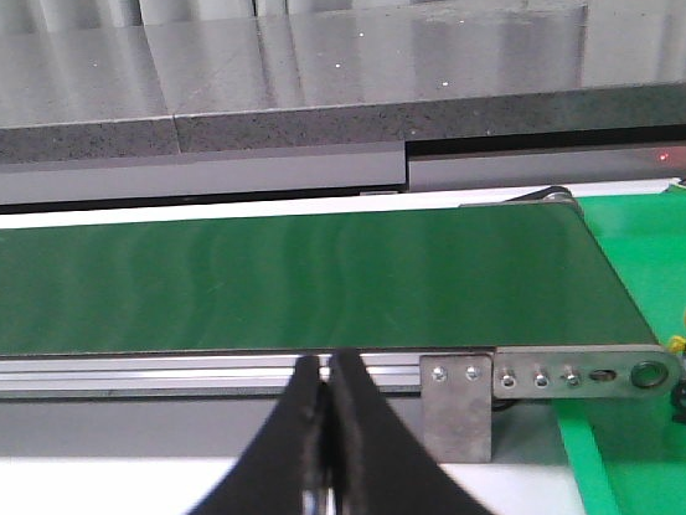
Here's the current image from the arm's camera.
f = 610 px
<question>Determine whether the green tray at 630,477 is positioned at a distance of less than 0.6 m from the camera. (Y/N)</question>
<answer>Y.</answer>
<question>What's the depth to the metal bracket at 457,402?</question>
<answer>0.305 m.</answer>
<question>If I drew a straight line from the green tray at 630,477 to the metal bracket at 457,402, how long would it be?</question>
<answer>0.091 m.</answer>
